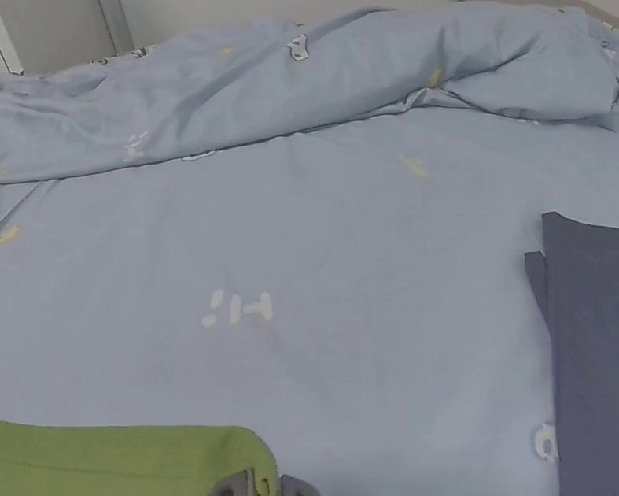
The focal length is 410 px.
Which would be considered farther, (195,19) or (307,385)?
(195,19)

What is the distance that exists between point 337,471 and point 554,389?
0.432 feet

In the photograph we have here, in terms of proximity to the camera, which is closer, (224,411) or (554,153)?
(224,411)

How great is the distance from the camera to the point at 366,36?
19.58 inches

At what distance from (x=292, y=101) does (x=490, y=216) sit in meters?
0.254

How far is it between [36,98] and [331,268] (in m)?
0.562

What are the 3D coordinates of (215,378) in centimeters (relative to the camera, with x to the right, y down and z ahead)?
(-5.7, 7.9, 23.7)

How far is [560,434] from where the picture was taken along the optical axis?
188 millimetres

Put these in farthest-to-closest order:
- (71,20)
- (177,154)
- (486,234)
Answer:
(71,20) > (177,154) > (486,234)

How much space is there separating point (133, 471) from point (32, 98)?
0.631 meters

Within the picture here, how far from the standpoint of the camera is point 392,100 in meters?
0.488

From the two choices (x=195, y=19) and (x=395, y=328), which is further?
(x=195, y=19)

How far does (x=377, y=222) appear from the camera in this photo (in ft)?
1.097

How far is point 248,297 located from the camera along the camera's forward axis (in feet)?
0.935

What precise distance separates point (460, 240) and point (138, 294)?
0.253 metres

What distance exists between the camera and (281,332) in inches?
10.22

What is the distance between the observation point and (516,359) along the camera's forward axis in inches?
9.09

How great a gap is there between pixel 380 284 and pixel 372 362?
0.210 feet

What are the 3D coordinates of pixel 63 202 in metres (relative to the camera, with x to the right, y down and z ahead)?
(-0.279, -0.055, 0.414)

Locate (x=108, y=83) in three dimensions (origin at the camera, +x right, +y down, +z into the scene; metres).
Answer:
(-0.305, -0.262, 0.565)

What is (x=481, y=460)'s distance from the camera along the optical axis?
189 mm

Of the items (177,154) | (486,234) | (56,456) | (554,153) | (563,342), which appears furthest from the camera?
(177,154)

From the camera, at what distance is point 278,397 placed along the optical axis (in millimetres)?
225
